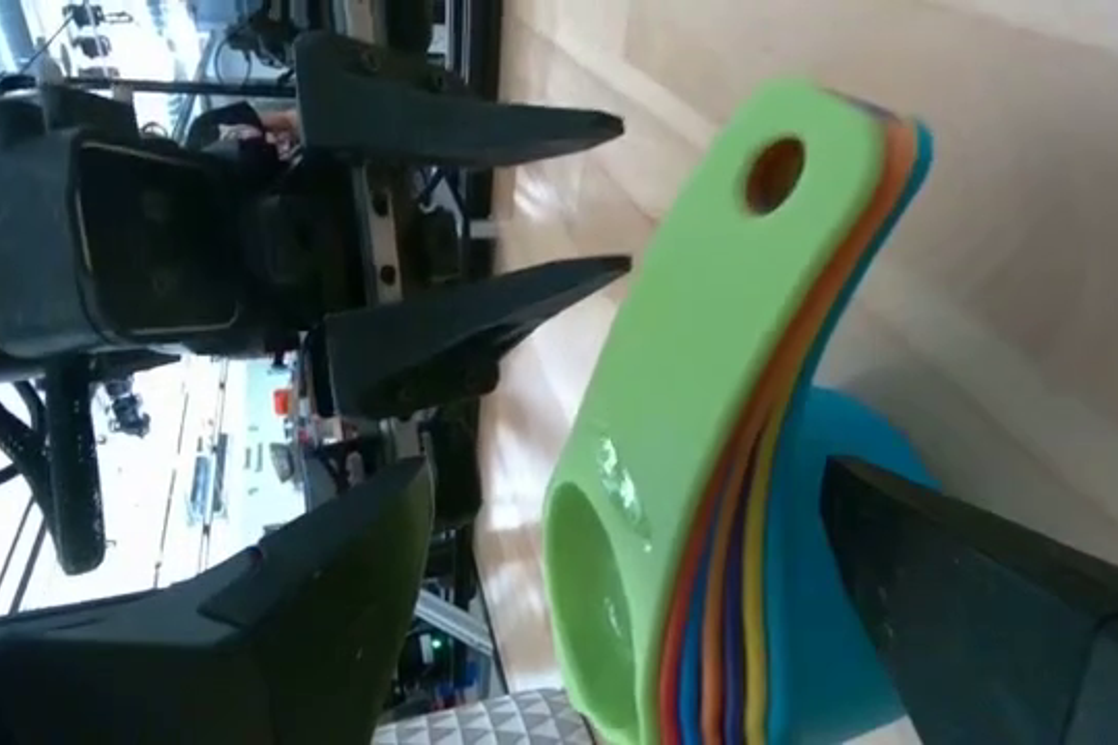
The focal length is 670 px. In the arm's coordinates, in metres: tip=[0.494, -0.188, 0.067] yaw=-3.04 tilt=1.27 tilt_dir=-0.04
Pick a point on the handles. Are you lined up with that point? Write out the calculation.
Handles: pixel (796, 228)
Where the gripper would land if lowered vertically: (640, 484)
Error right in the picture ≈ 0.027 m
Error up in the picture ≈ 0.041 m
Picture right, in the arm's axes = (cos(yaw), sin(yaw)) = (cos(-3.04), sin(-3.04)) = (-0.995, -0.101)
Picture up, in the arm's axes = (-sin(yaw), cos(yaw)) = (0.101, -0.995)
Move = error right · picture right + error up · picture up = 0.027 · (-0.995, -0.101) + 0.041 · (0.101, -0.995) = (-0.023, -0.044) m
Target = tip + move = (0.494, -0.188) + (-0.023, -0.044) = (0.471, -0.232) m
Length of the move = √((-0.023)² + (-0.044)²) = 0.050 m
Lined up (within 0.02 m)? 0.050 ≥ 0.02, so no
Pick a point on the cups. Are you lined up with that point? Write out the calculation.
Cups: pixel (746, 414)
Where the gripper would land if lowered vertically: (640, 484)
Error right in the picture ≈ 0.026 m
Error up in the picture ≈ 0.018 m
Picture right, in the arm's axes = (cos(yaw), sin(yaw)) = (cos(-3.04), sin(-3.04)) = (-0.995, -0.101)
Picture up, in the arm's axes = (-sin(yaw), cos(yaw)) = (0.101, -0.995)
Move = error right · picture right + error up · picture up = 0.026 · (-0.995, -0.101) + 0.018 · (0.101, -0.995) = (-0.024, -0.021) m
Target = tip + move = (0.494, -0.188) + (-0.024, -0.021) = (0.470, -0.209) m
Length of the move = √((-0.024)² + (-0.021)²) = 0.032 m
Lined up (within 0.02 m)? 0.032 ≥ 0.02, so no
